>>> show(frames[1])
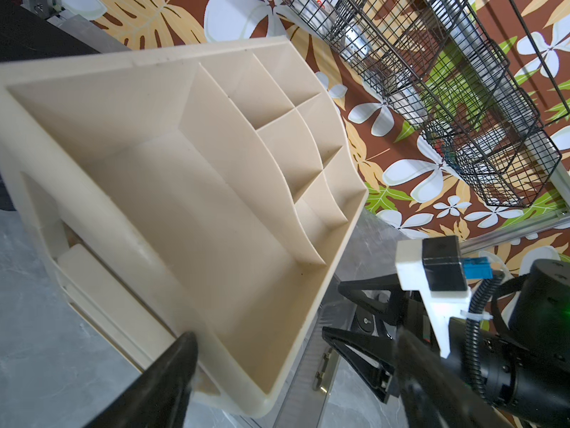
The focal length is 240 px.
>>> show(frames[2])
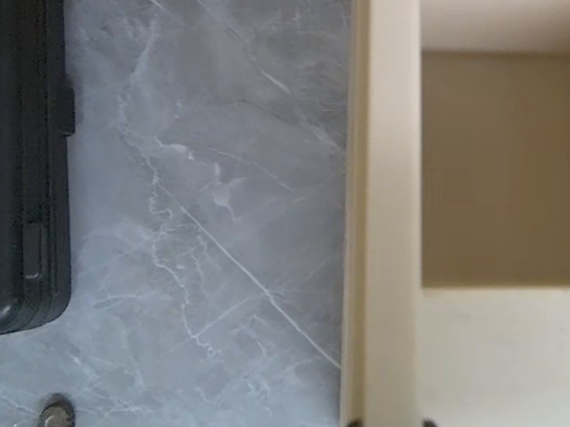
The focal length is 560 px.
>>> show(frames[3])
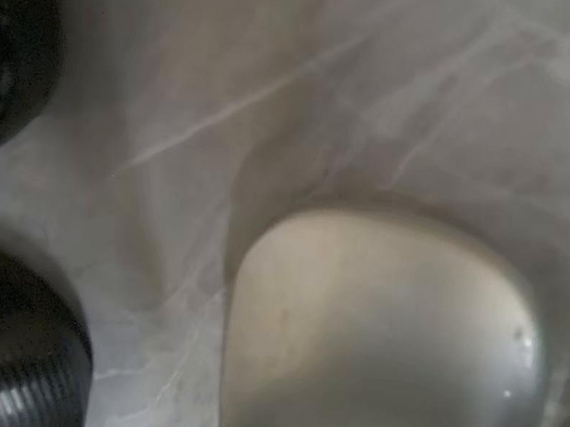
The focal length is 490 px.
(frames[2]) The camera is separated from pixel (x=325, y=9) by 14.7 inches.
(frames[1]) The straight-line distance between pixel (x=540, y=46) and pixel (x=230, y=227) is 22.3 inches.
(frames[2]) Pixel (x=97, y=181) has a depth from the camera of 14.9 inches.
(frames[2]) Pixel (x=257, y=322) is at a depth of 14.2 inches.
